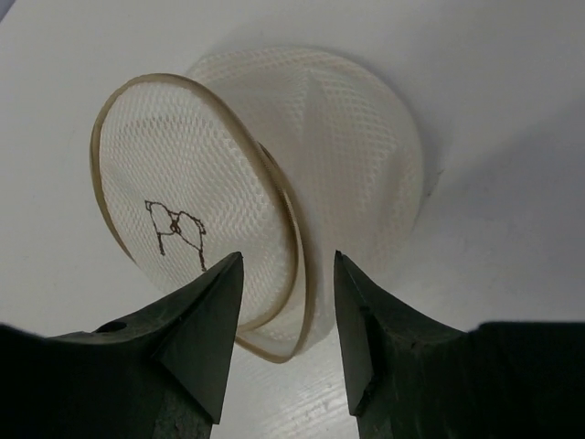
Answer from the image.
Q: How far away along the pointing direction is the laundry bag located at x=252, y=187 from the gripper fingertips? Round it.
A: It's 4 centimetres.
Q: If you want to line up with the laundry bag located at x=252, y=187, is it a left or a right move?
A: Easy: left.
